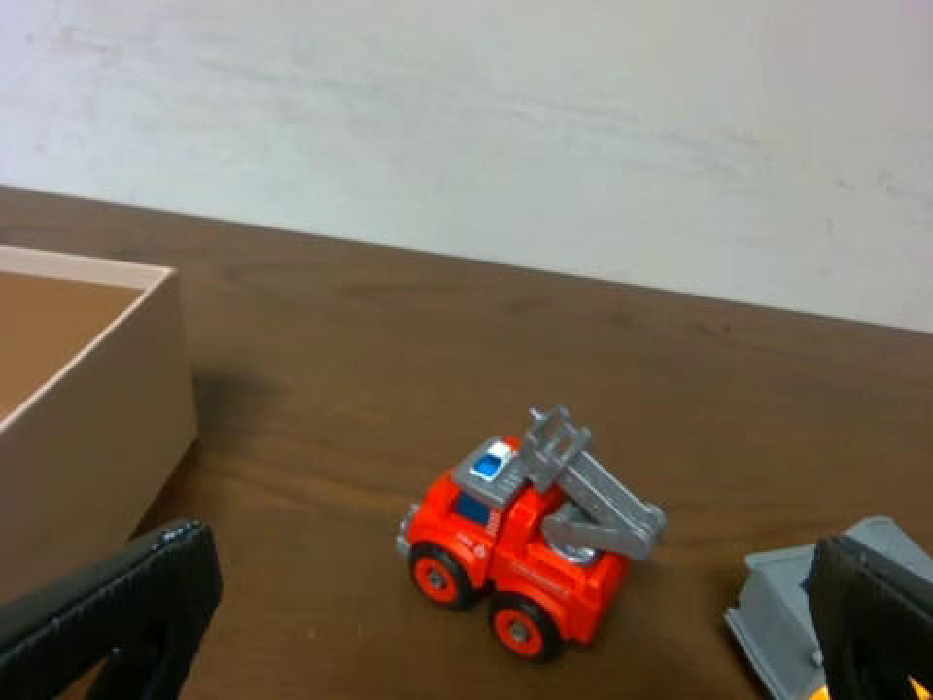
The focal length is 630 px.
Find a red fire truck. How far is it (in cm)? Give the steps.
Position in the image: (523, 535)
Edge pixels: (459, 466), (605, 612)
Size in pixels = √((605 − 459)² + (612 − 466)²) = 206 px
Real size ≈ 8.1 cm
Distance = focal length × real size ÷ size in pixels = 630 × 8.1 ÷ 206 = 24.8 cm
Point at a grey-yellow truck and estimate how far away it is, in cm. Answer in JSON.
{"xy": [782, 605], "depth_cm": 23.6}
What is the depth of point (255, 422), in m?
0.369
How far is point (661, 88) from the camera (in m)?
0.529
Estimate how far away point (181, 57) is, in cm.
54.1
